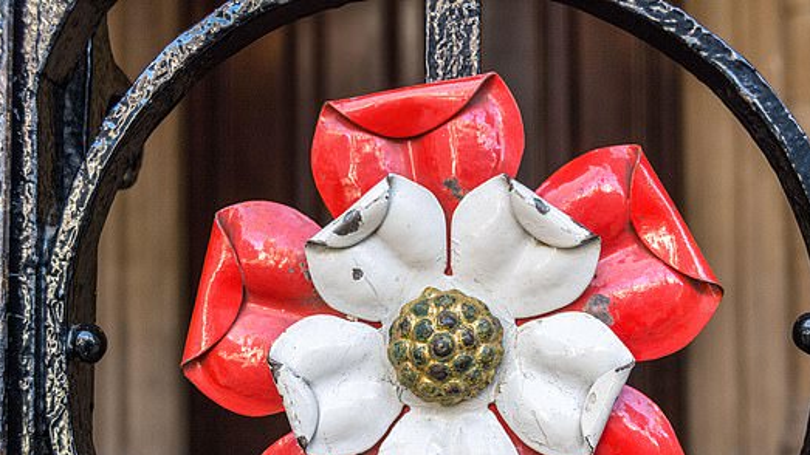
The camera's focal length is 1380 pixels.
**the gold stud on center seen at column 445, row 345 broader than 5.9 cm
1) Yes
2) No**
2

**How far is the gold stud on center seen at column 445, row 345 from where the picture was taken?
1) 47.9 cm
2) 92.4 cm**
1

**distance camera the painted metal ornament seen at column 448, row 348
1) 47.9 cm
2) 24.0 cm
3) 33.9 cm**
1

